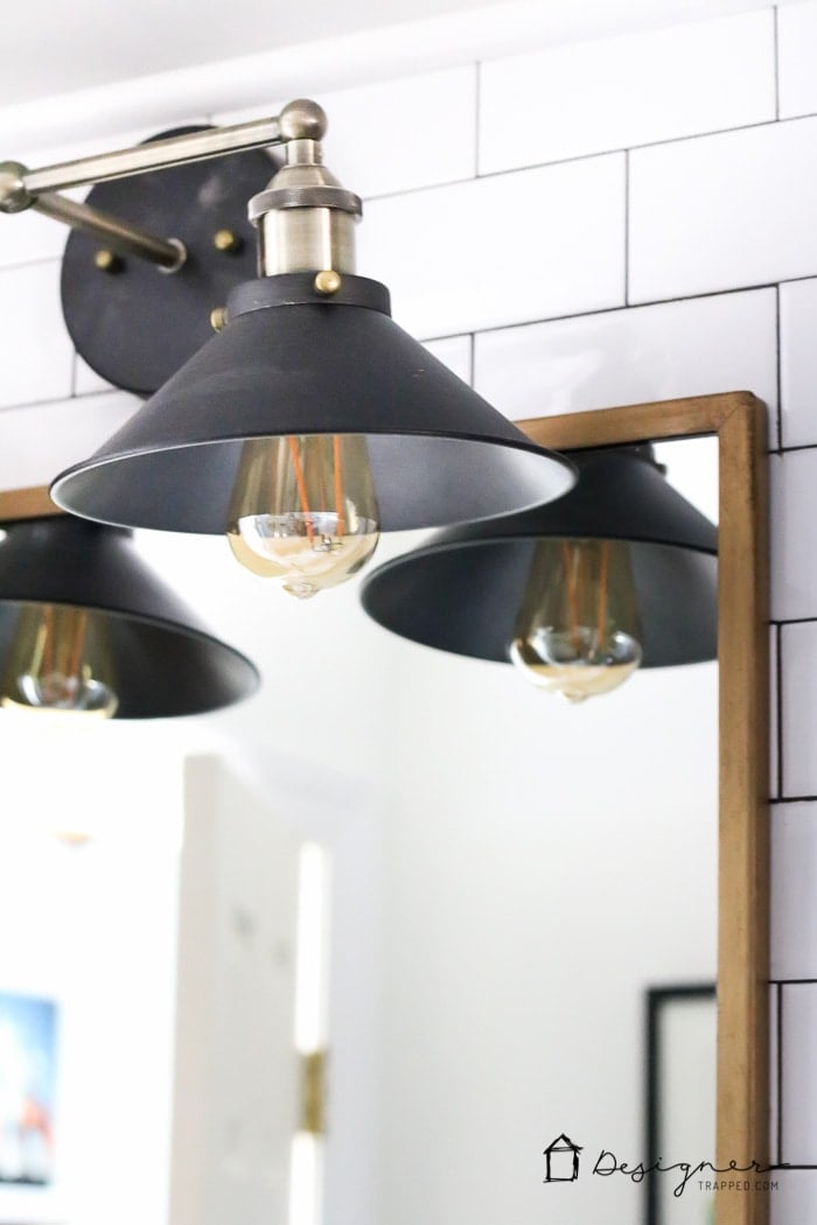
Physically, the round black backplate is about 11.5 cm in length.
